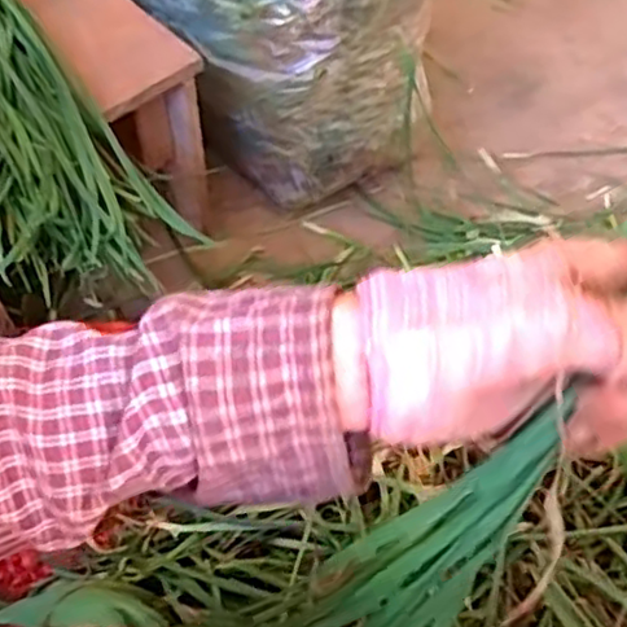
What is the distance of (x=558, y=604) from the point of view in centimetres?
43.3

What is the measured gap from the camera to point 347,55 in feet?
2.924

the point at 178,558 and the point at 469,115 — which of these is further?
the point at 469,115

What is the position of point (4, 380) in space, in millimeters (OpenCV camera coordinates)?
(-128, 28, 327)

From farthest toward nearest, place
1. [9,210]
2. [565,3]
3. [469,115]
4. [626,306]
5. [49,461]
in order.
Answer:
[565,3], [469,115], [9,210], [49,461], [626,306]

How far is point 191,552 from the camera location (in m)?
0.703

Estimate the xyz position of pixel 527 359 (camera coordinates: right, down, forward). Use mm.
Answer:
(73, 16, 280)

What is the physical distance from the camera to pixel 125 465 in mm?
317

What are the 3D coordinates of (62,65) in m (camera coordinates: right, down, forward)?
(-0.257, -0.253, 0.829)

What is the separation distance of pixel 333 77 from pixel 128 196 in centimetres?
28.7

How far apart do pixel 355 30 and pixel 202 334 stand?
0.658m

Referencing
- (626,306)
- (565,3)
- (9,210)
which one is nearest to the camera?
(626,306)

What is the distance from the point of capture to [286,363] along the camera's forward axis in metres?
0.300

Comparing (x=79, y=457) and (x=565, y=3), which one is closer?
(x=79, y=457)

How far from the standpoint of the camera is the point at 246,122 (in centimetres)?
96.9

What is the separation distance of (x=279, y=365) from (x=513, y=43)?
113.4 cm

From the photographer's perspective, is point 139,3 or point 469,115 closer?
point 139,3

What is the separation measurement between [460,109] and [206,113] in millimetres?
385

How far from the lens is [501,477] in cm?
32.1

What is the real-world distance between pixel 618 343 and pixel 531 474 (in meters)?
0.072

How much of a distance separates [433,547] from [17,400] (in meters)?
0.184

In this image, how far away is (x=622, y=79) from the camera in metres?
1.252

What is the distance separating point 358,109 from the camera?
0.937m
